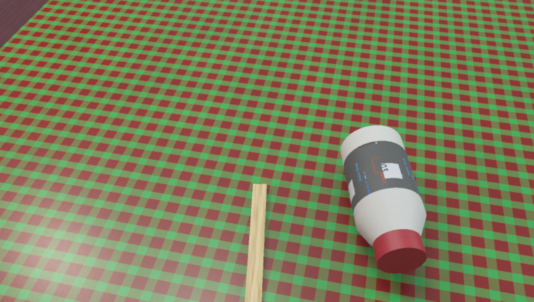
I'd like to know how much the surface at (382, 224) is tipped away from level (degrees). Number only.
44
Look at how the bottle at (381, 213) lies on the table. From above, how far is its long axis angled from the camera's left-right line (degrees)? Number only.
87
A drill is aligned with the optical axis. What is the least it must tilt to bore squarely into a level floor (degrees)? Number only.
43
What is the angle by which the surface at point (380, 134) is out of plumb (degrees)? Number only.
87
